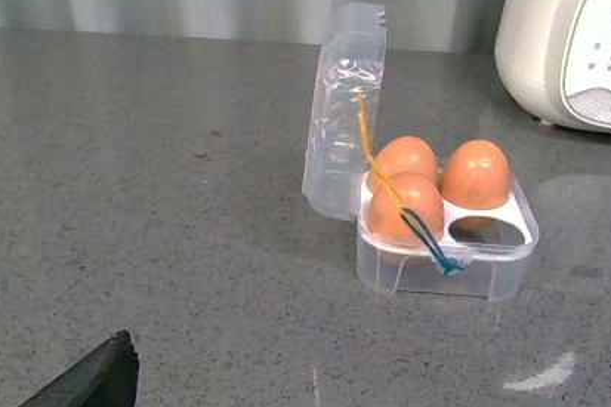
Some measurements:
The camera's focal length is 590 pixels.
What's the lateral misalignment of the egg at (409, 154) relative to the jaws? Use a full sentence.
I need to move sideways to line up with the egg at (409, 154), and the move is 4.1 cm right.
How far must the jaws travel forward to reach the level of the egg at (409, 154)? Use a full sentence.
Looking down the gripper's axis, the fingertips are behind the egg at (409, 154) by 24.8 cm.
